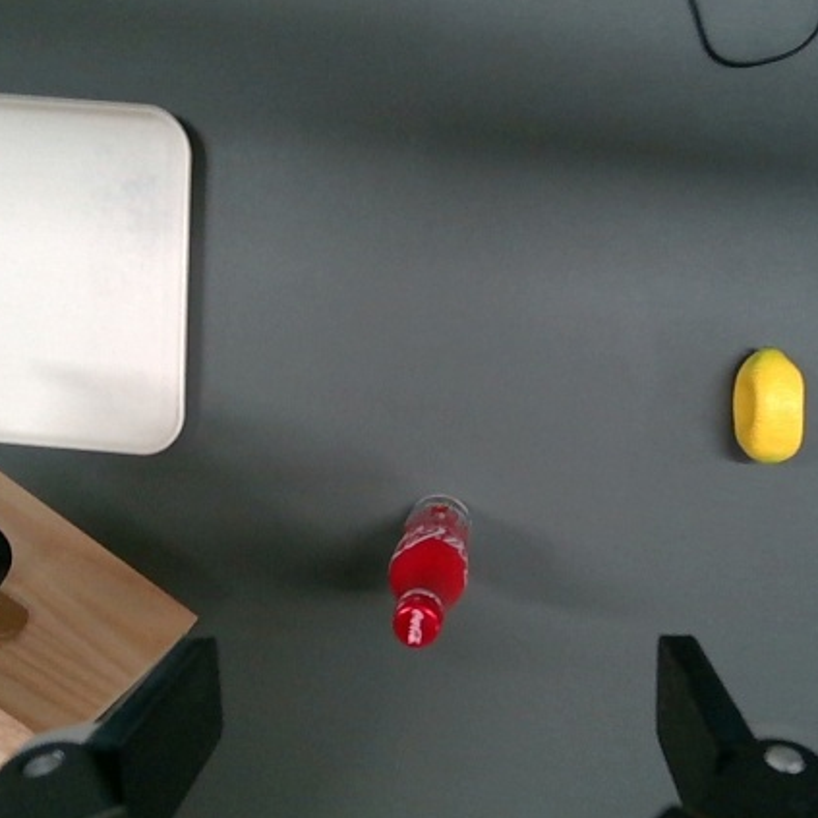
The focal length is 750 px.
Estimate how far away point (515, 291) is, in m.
0.587
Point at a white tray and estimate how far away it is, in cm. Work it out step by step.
Position in the image: (18, 225)
Edges: (9, 441), (22, 98)
Apparent size = √((22 − 9)² + (441 − 98)²) = 343 px
True size ≈ 27.2 cm
Depth = focal length × true size ÷ apparent size = 750 × 27.2 ÷ 343 = 59.5 cm
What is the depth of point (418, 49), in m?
0.564
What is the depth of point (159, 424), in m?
0.605
